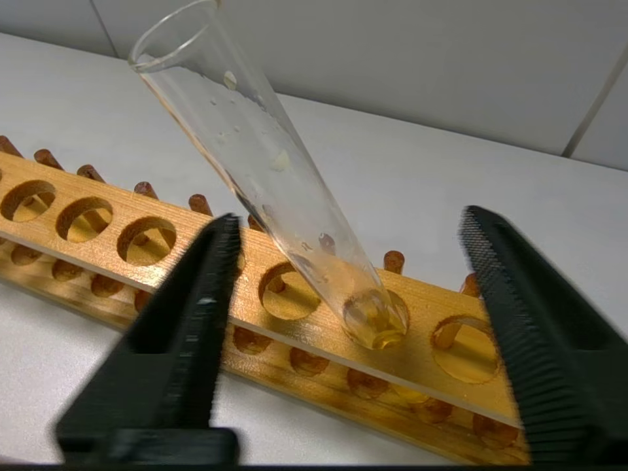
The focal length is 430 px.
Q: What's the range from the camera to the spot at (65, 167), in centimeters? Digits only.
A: 31.8
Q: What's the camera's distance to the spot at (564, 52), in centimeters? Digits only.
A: 24.7
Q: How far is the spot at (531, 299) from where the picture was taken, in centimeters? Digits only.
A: 8.9
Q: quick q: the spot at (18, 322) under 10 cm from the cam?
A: nope
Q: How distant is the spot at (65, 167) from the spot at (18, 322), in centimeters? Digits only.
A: 12.7
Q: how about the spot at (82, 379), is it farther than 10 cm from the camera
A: yep
